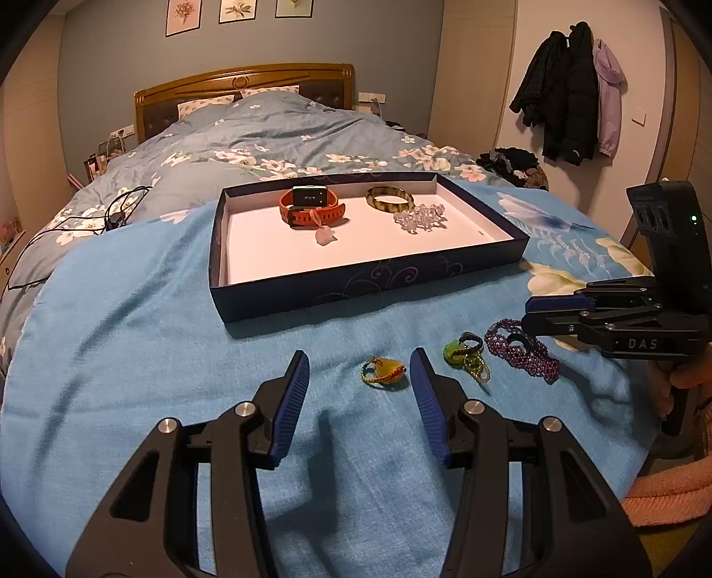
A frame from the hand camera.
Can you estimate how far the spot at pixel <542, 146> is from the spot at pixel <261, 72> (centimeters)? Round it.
210 cm

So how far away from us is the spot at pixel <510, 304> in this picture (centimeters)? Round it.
21 cm

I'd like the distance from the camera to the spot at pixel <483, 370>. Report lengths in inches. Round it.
6 in

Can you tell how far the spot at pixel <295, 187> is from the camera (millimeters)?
297 mm

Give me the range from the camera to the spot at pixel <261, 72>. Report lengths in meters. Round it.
1.53 m

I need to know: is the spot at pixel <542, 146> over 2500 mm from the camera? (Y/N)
N

